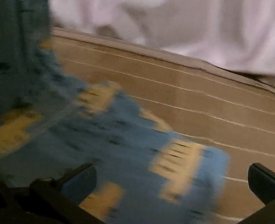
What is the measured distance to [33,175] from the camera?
7.97 inches

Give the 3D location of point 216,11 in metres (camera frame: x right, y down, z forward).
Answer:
(0.162, -0.213, 0.440)

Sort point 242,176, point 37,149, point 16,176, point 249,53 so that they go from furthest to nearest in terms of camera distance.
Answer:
1. point 249,53
2. point 242,176
3. point 37,149
4. point 16,176

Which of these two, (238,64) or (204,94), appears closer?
(204,94)

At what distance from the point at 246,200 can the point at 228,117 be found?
163mm

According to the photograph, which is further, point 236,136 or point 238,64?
point 238,64

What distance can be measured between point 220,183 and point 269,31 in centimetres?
36.4

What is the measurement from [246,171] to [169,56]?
1.043 ft

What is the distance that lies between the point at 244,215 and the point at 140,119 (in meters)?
0.171

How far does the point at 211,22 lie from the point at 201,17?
0.026 metres

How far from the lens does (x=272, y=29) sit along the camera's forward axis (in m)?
0.409

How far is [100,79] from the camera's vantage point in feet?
1.263

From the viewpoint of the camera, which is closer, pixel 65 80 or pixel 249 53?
pixel 65 80

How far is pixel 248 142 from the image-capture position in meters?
0.314

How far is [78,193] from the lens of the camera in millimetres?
110

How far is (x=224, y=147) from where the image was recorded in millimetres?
299

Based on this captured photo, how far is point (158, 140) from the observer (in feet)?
0.869

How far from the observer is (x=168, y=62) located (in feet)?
1.595

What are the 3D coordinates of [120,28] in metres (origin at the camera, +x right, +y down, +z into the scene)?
(-0.040, -0.180, 0.491)

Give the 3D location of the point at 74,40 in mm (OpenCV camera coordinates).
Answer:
(-144, -157, 497)

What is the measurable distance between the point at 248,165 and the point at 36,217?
0.278 meters

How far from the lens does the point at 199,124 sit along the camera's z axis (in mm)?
332

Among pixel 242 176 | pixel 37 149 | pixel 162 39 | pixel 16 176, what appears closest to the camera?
pixel 16 176
